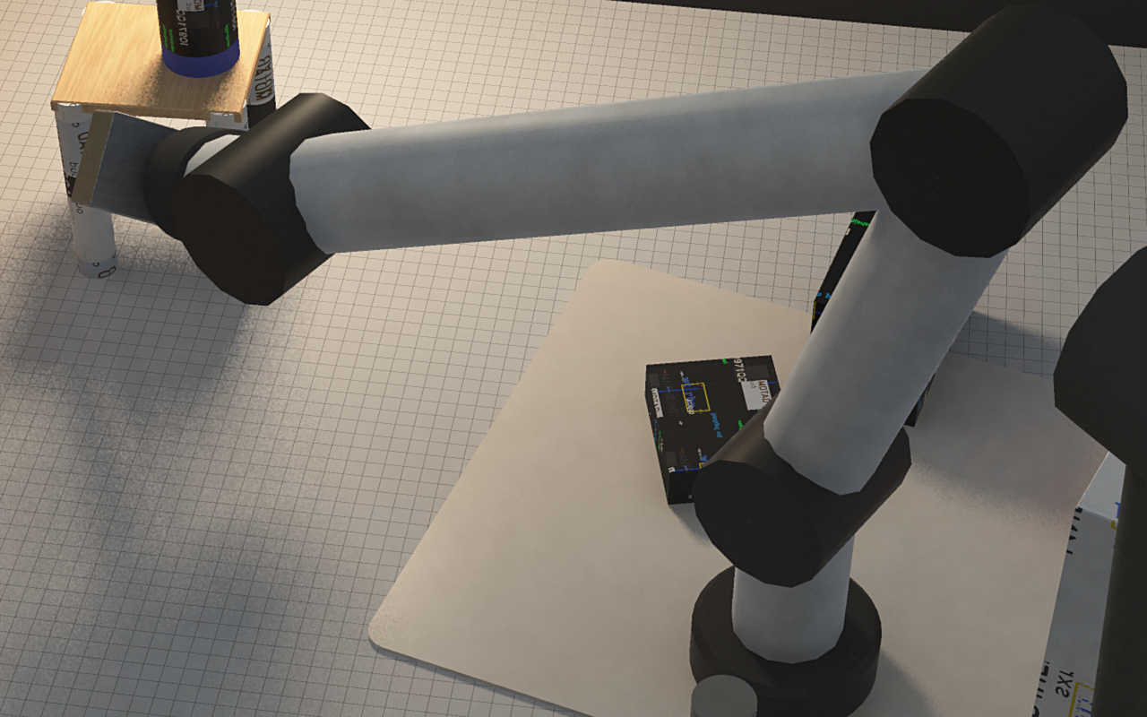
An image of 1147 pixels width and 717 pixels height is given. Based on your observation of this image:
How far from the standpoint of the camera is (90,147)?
1426 millimetres

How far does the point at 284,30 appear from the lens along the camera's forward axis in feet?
6.010

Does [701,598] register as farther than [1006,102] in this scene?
Yes

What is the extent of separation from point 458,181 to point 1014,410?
472 mm

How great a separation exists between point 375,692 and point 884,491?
297mm

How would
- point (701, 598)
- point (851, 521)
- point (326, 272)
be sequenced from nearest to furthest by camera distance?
1. point (851, 521)
2. point (701, 598)
3. point (326, 272)

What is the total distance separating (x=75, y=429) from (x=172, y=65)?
22.4 cm

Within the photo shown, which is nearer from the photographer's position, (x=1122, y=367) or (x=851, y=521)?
(x=1122, y=367)

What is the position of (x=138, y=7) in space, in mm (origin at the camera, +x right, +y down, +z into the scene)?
(-267, -216, 1617)

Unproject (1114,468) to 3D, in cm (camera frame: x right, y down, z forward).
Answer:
(26.6, 5.4, 129.3)

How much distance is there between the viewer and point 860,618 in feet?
4.566

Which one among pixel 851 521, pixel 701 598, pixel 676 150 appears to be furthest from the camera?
pixel 701 598

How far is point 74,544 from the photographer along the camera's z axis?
147.4 centimetres

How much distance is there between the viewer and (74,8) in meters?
1.847

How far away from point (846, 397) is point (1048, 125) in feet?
0.650

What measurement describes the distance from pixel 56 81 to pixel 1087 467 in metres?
0.743

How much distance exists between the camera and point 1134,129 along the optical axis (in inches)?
69.43

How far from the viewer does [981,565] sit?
1.469m

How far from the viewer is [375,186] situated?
125.4 centimetres

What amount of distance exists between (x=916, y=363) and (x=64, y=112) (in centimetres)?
59.8

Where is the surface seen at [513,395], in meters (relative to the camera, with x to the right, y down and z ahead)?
(-0.036, 0.022, 1.563)

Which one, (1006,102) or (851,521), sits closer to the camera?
(1006,102)

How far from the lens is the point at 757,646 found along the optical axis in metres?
1.369
